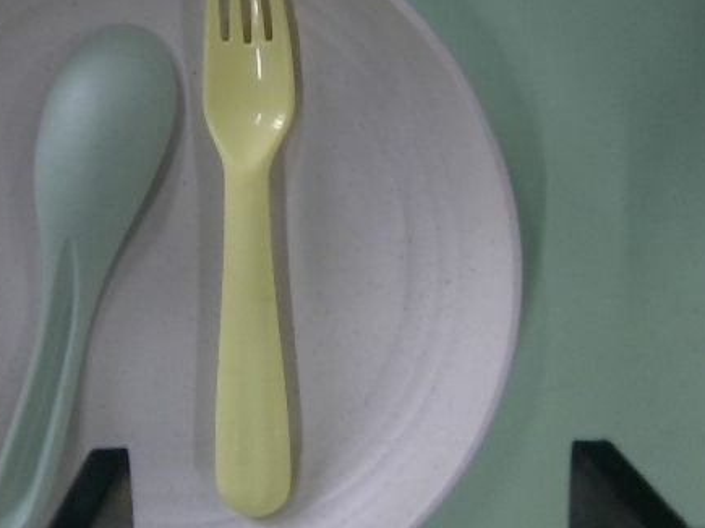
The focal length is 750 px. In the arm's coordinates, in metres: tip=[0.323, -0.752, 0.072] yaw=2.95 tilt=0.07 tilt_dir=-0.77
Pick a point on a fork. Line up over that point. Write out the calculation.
Fork: pixel (253, 289)
Going straight down, the gripper lands at: (345, 373)
Offset right in the picture ≈ -0.026 m
Offset up in the picture ≈ 0.028 m
Picture right, in the arm's axes = (cos(yaw), sin(yaw)) = (cos(2.95), sin(2.95)) = (-0.982, 0.190)
Picture up, in the arm's axes = (-sin(yaw), cos(yaw)) = (-0.190, -0.982)
Move = offset right · picture right + offset up · picture up = -0.026 · (-0.982, 0.190) + 0.028 · (-0.190, -0.982) = (0.020, -0.032) m
Goal = tip + move = (0.323, -0.752) + (0.020, -0.032) = (0.343, -0.784) m
Length of the move = √(0.020² + (-0.032)²) = 0.038 m
Already lined up (within 0.02 m)? 0.038 ≥ 0.02, so no
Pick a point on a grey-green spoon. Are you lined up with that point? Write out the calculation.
Grey-green spoon: pixel (85, 240)
Going straight down, the gripper lands at: (345, 373)
Offset right in the picture ≈ -0.073 m
Offset up in the picture ≈ 0.042 m
Picture right, in the arm's axes = (cos(yaw), sin(yaw)) = (cos(2.95), sin(2.95)) = (-0.982, 0.190)
Picture up, in the arm's axes = (-sin(yaw), cos(yaw)) = (-0.190, -0.982)
Move = offset right · picture right + offset up · picture up = -0.073 · (-0.982, 0.190) + 0.042 · (-0.190, -0.982) = (0.064, -0.055) m
Goal = tip + move = (0.323, -0.752) + (0.064, -0.055) = (0.387, -0.807) m
Length of the move = √(0.064² + (-0.055)²) = 0.084 m
Lined up (within 0.02 m)? 0.084 ≥ 0.02, so no
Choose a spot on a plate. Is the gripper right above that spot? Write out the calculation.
Plate: pixel (417, 289)
Going straight down, the gripper lands at: (345, 373)
Offset right in the picture ≈ 0.021 m
Offset up in the picture ≈ 0.025 m
Picture right, in the arm's axes = (cos(yaw), sin(yaw)) = (cos(2.95), sin(2.95)) = (-0.982, 0.190)
Picture up, in the arm's axes = (-sin(yaw), cos(yaw)) = (-0.190, -0.982)
Move = offset right · picture right + offset up · picture up = 0.021 · (-0.982, 0.190) + 0.025 · (-0.190, -0.982) = (-0.025, -0.021) m
Goal = tip + move = (0.323, -0.752) + (-0.025, -0.021) = (0.298, -0.773) m
Length of the move = √((-0.025)² + (-0.021)²) = 0.033 m
Lined up (within 0.02 m)? 0.033 ≥ 0.02, so no
